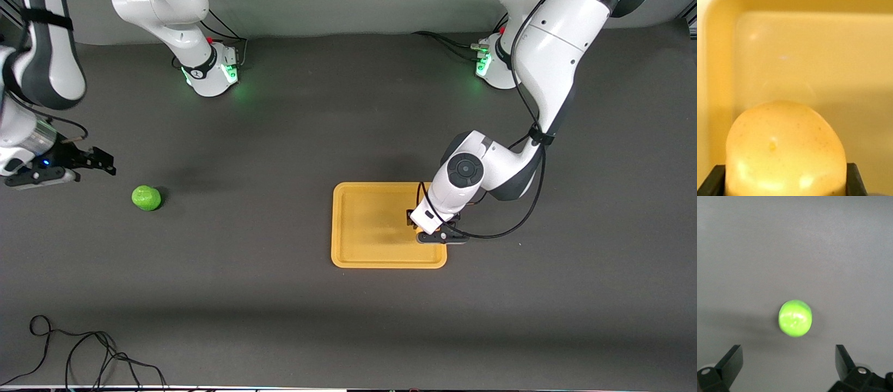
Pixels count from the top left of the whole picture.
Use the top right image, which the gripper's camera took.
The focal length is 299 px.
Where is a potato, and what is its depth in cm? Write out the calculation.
Position in the image: (785, 175)
Endpoints: (725, 178), (846, 185)
Span in the image = sqrt((846 - 725)^2 + (185 - 178)^2) = 121 px
Physical span: about 5.6 cm
Distance = focal length * physical span / span in the image = 299 * 5.6 / 121 = 13.8 cm
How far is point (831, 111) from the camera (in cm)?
21.6
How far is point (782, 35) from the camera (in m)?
0.209
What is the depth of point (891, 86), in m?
0.218
